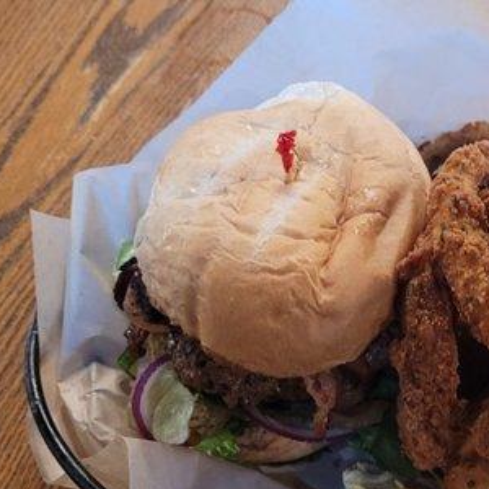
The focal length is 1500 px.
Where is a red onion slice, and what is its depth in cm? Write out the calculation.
Position in the image: (294, 429)
Edges: (246, 413), (352, 434)
Size in the image = √((352 - 246)² + (434 - 413)²) = 108 px
Real size ≈ 3.9 cm
Depth = focal length × real size / size in the image = 1500 × 3.9 / 108 = 54.2 cm
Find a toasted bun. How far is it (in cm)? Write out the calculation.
Position in the image: (282, 230)
Edges: (188, 331), (387, 119)
Size in the image = √((387 - 188)² + (331 - 119)²) = 291 px
Real size ≈ 9.9 cm
Depth = focal length × real size / size in the image = 1500 × 9.9 / 291 = 51.0 cm
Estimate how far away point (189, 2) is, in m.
0.719
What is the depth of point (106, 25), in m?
0.703
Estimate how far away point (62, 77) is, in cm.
67.9
